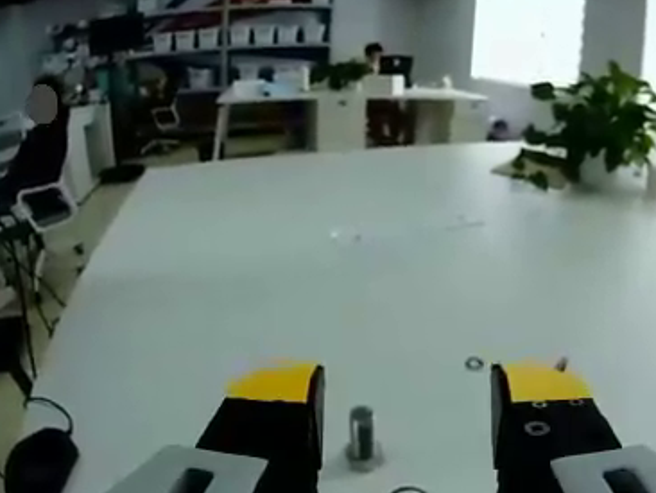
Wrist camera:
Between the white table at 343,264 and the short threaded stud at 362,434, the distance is 342 mm.
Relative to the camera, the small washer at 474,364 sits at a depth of 380 mm.
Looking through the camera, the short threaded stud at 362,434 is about 262 mm away.
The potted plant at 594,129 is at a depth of 724 mm.
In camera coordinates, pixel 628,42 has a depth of 1712 mm.
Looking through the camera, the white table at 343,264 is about 584 mm away.
